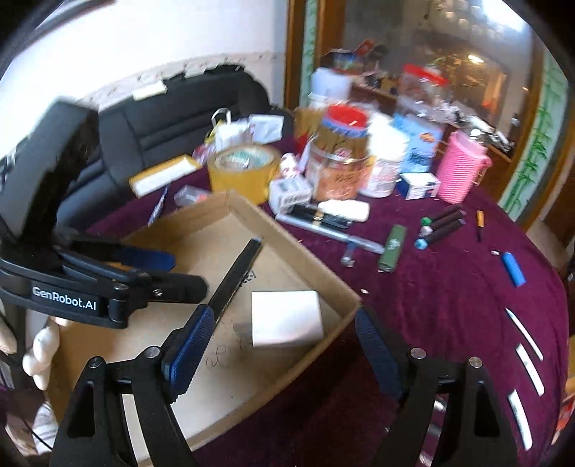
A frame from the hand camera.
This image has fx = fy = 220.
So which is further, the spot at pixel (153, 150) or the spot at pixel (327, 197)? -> The more distant is the spot at pixel (153, 150).
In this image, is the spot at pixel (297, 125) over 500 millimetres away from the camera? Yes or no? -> no
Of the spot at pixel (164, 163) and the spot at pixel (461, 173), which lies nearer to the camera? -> The spot at pixel (461, 173) is the nearer one.
